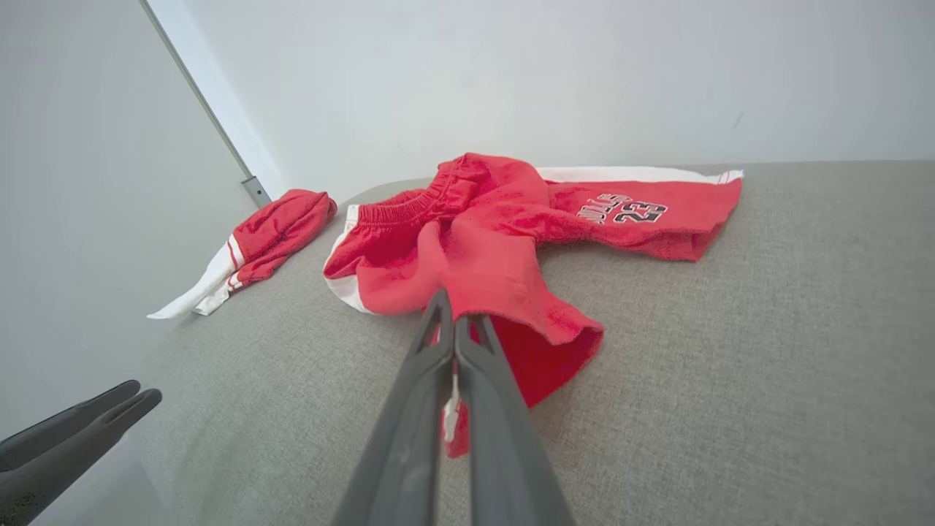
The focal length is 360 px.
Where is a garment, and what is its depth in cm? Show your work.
Location: (283, 225)
Endpoints: (182, 314), (320, 193)
Size in pixels = √((320 − 182)² + (314 − 193)²) = 184 px
Actual size ≈ 22.9 cm
Distance = focal length × actual size ÷ size in pixels = 360 × 22.9 ÷ 184 = 44.8 cm
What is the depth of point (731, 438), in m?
0.14
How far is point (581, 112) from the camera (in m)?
0.53
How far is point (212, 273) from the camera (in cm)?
44.4
